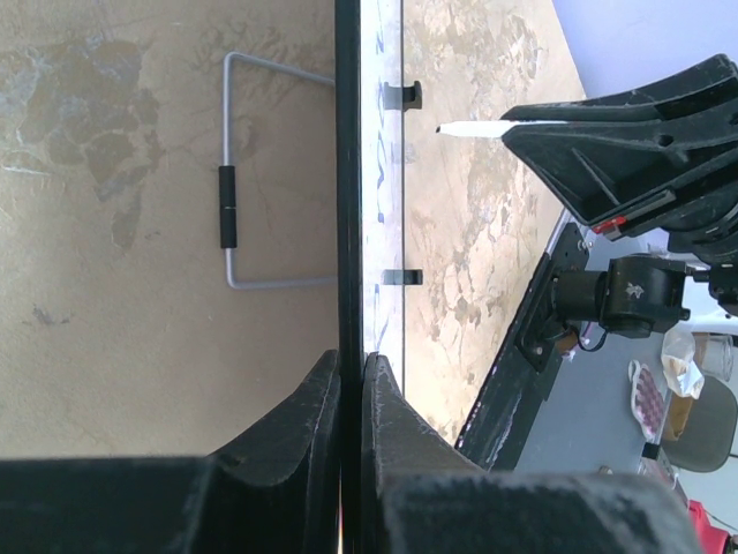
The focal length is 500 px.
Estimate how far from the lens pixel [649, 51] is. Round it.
62 cm.
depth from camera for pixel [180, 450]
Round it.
31 cm.
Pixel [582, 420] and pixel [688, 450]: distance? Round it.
89 cm.
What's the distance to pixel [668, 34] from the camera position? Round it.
59 cm.
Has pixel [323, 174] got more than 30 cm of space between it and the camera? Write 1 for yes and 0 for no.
1
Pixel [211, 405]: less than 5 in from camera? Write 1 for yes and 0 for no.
0
